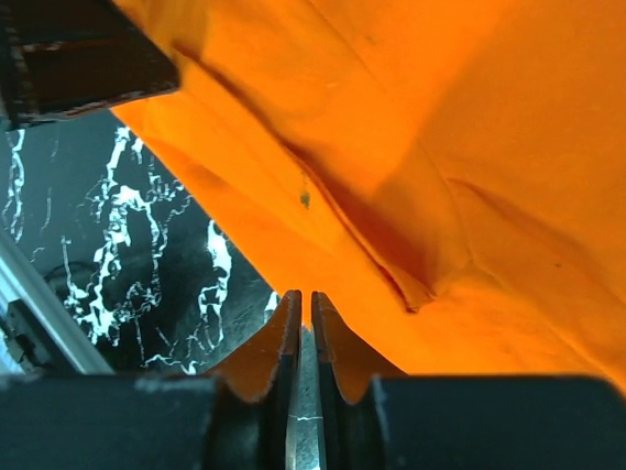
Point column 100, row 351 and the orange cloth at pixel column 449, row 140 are 33 centimetres apart.
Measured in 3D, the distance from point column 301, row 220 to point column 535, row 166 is 9 centimetres.
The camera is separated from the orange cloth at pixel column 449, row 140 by 16 centimetres.
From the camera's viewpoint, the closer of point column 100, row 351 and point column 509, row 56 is point column 509, row 56.
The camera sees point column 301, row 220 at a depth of 19 centimetres.
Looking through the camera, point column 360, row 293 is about 19 centimetres away.
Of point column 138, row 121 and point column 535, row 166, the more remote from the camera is point column 138, row 121.
